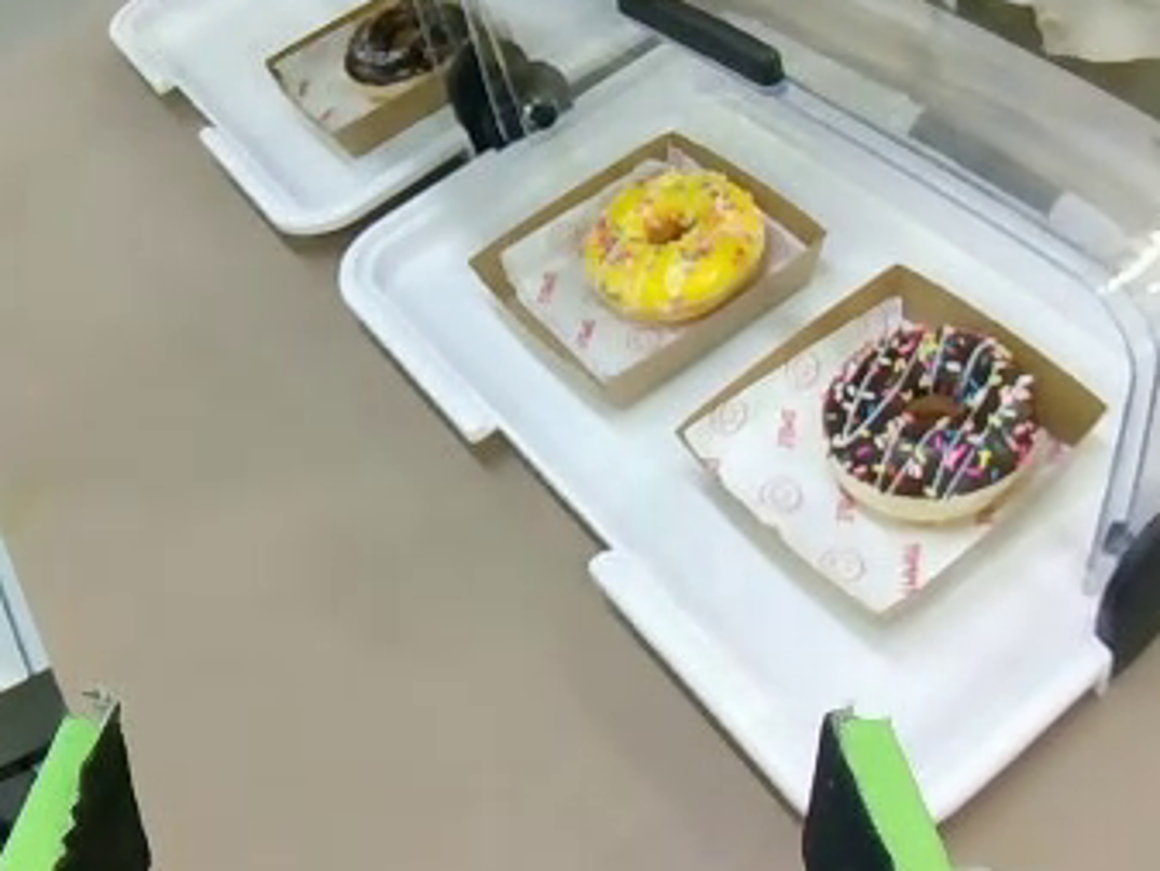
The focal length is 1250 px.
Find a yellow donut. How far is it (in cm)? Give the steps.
Pixel: (676, 246)
Opposite edges: (598, 285), (755, 206)
Apparent size = sqrt((755 - 598)^2 + (285 - 206)^2) = 176 px
Real size: about 9.0 cm
Depth = focal length * real size / apparent size = 1250 * 9.0 / 176 = 63.9 cm
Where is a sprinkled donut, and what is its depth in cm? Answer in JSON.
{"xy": [931, 411], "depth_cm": 49.3}
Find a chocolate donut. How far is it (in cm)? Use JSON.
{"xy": [401, 39], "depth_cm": 84.0}
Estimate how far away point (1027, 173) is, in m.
0.370
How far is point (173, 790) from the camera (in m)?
0.549
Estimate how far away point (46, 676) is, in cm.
79.7
